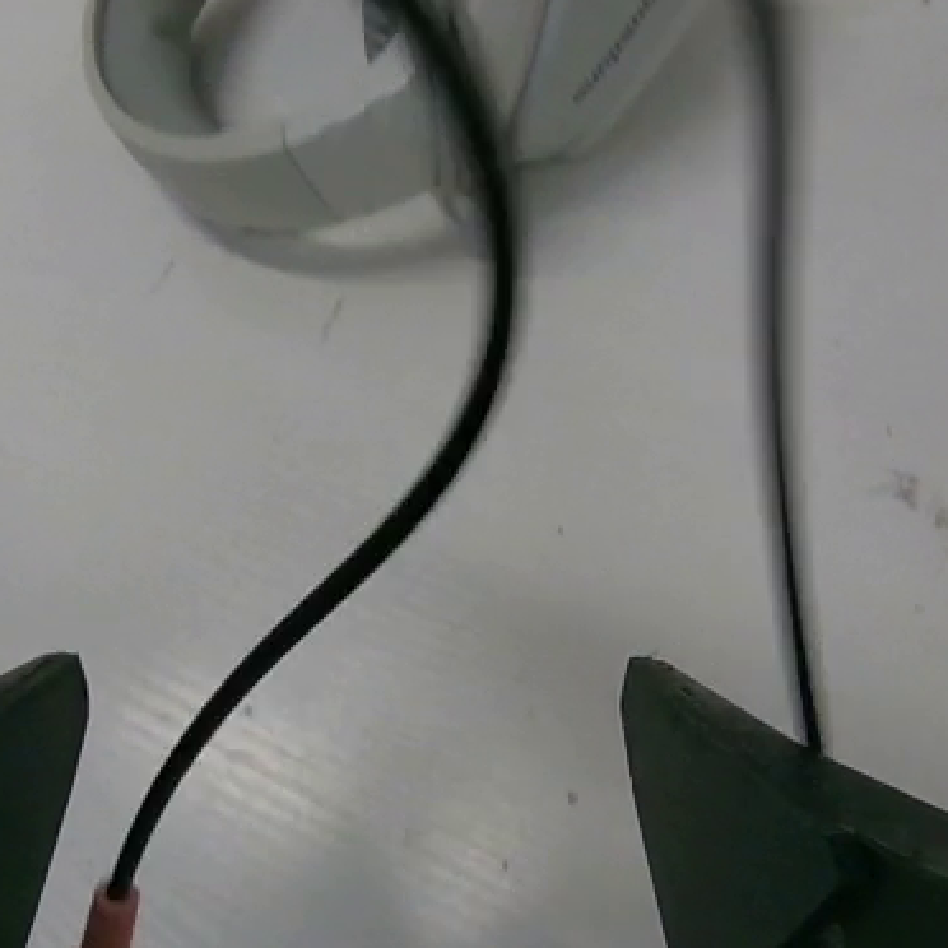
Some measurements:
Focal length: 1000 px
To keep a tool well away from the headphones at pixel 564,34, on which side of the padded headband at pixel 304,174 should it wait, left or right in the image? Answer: left
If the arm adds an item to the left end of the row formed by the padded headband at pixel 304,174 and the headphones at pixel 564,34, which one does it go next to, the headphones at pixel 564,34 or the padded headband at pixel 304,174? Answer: the padded headband
